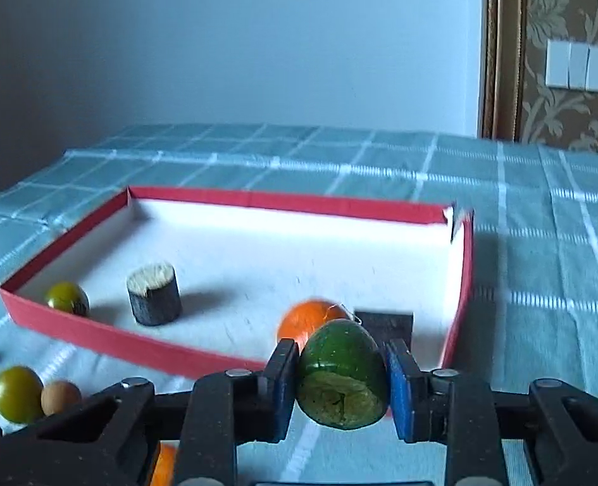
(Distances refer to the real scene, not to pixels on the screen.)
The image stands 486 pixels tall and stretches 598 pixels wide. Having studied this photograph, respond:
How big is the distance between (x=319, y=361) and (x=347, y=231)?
0.939 ft

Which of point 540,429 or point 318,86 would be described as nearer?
point 540,429

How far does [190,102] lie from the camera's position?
37.24 inches

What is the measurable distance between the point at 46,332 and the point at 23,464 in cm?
28.8

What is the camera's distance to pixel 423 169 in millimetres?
537

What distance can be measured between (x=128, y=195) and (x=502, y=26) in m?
0.684

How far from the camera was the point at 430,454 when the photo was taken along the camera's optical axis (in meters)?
0.210

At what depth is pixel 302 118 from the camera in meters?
0.933

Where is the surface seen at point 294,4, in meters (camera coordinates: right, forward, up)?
(-0.016, 0.829, 0.458)

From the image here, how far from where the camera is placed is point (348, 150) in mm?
616

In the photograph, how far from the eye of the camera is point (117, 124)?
983mm

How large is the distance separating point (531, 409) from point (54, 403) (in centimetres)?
24.3

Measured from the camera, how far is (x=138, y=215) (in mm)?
459

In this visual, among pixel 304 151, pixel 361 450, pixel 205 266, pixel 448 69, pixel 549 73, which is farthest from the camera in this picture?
pixel 448 69

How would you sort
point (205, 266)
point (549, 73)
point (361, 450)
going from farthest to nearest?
point (549, 73)
point (205, 266)
point (361, 450)

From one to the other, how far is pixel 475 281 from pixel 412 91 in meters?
0.647

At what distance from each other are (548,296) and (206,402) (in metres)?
0.298

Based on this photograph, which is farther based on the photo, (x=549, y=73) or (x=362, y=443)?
(x=549, y=73)

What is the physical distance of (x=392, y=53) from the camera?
852 mm

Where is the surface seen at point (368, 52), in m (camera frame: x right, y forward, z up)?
(0.130, 0.857, 0.368)

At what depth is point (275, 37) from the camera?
864mm

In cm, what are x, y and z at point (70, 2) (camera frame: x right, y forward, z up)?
(-51.6, 86.1, 52.3)
